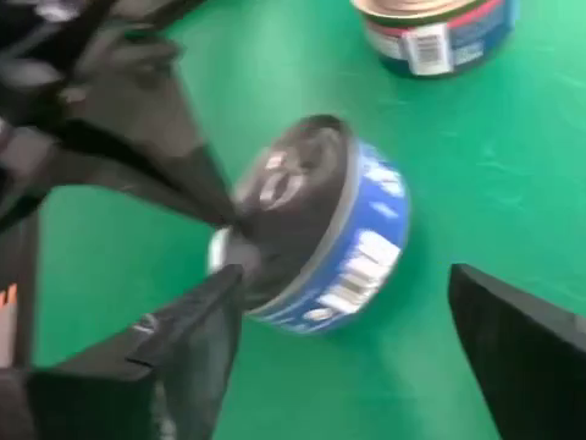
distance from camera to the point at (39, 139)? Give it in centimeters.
14.9 centimetres
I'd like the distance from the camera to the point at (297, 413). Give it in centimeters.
16.5 centimetres
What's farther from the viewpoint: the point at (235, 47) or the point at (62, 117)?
the point at (235, 47)
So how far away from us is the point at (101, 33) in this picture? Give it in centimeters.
14.3 centimetres
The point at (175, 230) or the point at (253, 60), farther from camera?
the point at (253, 60)
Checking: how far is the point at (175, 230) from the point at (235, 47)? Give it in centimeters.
15.5 centimetres
